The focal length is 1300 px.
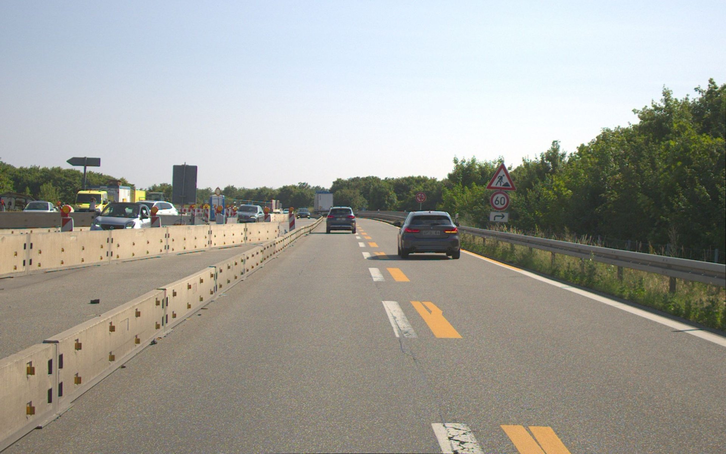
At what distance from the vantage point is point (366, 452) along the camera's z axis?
25.9ft

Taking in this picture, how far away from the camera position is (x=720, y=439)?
8.60m

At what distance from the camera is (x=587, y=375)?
11728 mm

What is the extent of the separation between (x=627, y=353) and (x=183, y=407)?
584 cm

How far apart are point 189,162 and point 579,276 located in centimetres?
4144

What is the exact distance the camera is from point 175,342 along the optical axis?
556 inches

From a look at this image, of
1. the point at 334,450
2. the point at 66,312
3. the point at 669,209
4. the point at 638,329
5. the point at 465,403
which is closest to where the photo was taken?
the point at 334,450

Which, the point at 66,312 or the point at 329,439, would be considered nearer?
the point at 329,439

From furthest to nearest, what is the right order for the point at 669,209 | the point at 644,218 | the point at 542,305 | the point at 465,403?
the point at 644,218 > the point at 669,209 > the point at 542,305 > the point at 465,403

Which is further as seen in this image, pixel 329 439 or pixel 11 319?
pixel 11 319

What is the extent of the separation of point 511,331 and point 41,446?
8.59m

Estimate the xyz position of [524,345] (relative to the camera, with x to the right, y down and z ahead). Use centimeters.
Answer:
(179, 134, 1417)

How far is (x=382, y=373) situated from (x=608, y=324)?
6088mm

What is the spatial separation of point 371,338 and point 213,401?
5022 millimetres

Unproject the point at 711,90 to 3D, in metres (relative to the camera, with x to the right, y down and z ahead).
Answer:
(12.05, -4.49, 44.47)

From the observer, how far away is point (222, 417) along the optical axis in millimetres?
9175

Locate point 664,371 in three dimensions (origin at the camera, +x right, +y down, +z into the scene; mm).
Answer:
(2828, 1382, 12075)

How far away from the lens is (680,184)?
3617cm

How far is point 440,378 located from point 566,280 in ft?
52.0

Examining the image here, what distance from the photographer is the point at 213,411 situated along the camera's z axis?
9.38 m

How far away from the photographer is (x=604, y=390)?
10.8 metres

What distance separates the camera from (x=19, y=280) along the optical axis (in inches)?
976

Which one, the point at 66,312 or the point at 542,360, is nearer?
the point at 542,360
